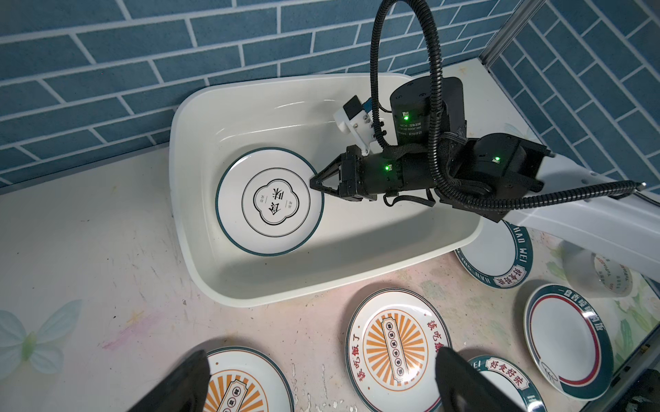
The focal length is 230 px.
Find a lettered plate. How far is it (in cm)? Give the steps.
Location: (269, 208)
Opposite edges: (251, 151), (286, 252)
Span in pixels = √((286 − 251)² + (252 − 151)²) = 107 px
Real span ≈ 18.9 cm
Depth = focal length × real span ÷ span in pixels = 230 × 18.9 ÷ 107 = 40.6 cm
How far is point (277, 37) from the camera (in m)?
0.368
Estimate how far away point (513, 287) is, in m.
0.431
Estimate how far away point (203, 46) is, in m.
0.334
